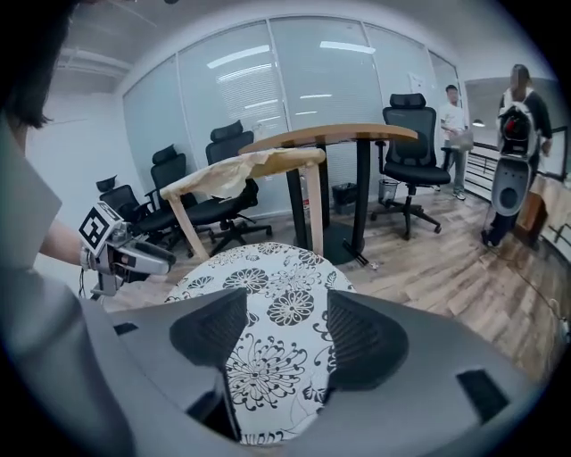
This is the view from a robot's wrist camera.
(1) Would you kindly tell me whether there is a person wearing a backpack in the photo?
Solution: Yes, there is.
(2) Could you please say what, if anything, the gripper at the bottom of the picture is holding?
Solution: The gripper does not appear to be holding anything; its jaws are open over a floral-patterned surface.
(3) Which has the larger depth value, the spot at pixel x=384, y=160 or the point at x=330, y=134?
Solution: The spot at pixel x=384, y=160.
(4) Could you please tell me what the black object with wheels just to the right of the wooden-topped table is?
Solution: An office chair
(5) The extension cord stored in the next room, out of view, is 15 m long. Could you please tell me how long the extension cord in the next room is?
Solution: The extension cord in the next room is 15 m long.
